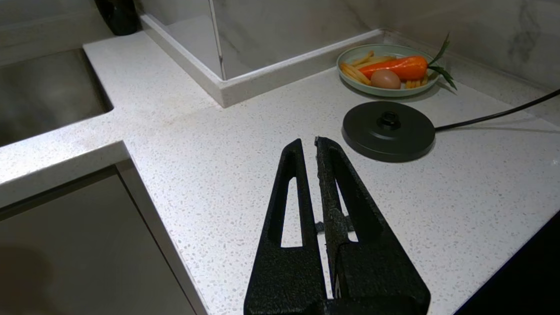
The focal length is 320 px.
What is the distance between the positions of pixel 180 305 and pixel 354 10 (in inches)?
34.80

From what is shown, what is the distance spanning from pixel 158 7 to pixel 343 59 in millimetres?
431

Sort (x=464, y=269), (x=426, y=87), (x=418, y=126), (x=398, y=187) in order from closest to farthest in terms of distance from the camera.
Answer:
(x=464, y=269) < (x=398, y=187) < (x=418, y=126) < (x=426, y=87)

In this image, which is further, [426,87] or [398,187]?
[426,87]

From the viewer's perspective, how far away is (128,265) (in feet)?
2.355

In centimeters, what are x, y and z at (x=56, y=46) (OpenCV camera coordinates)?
(-57.2, -28.3, 83.4)

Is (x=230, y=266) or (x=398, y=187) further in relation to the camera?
(x=398, y=187)

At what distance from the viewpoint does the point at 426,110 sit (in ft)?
1.788

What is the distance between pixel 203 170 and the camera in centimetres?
46.9

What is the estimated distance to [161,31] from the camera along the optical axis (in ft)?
2.518

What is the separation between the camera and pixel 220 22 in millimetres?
514

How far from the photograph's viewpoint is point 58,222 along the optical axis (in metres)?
0.565

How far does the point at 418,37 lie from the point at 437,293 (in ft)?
1.789

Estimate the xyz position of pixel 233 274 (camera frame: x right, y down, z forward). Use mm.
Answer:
(-50, 126, 346)

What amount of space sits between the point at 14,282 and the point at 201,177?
43.1 cm

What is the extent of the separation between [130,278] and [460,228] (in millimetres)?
699

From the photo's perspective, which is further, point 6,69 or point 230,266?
point 6,69

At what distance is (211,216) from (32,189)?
307mm

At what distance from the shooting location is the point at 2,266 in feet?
1.824

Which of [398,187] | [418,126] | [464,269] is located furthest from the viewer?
[418,126]

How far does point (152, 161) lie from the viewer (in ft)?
1.607

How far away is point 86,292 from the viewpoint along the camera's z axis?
696mm

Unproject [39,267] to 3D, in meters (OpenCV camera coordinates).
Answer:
(-0.438, 0.200, 0.595)
